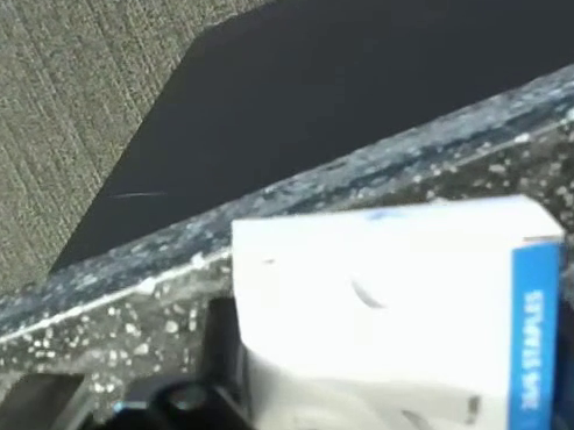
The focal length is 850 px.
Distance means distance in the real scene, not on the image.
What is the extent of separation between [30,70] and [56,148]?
0.099m

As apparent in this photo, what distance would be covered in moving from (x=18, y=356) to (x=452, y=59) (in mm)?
233

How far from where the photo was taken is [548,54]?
318 millimetres

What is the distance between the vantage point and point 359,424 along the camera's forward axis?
15.0 centimetres

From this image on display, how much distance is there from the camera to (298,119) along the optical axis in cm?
38.4

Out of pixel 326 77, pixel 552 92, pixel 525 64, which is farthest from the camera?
pixel 326 77

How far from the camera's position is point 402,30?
46.8 cm

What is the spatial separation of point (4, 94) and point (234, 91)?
614mm

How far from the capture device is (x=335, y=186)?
8.19 inches

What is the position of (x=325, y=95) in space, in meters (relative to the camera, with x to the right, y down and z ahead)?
(0.018, -0.056, 0.408)

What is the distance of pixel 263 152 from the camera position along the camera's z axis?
0.349 metres

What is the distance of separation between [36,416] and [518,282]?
0.080 m

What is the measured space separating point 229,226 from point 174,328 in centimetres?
2.9

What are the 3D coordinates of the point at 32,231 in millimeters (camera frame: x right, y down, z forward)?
(-333, 22, 1097)

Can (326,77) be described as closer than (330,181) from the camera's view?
No

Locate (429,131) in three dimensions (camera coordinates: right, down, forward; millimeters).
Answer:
(35, -21, 217)

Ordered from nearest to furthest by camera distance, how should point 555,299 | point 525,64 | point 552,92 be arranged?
point 555,299 → point 552,92 → point 525,64

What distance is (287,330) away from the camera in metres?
0.146

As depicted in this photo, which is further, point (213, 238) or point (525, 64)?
point (525, 64)

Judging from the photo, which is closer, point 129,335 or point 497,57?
point 129,335

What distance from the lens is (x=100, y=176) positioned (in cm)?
107.1

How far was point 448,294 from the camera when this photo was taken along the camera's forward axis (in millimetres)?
145

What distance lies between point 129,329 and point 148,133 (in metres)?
0.308
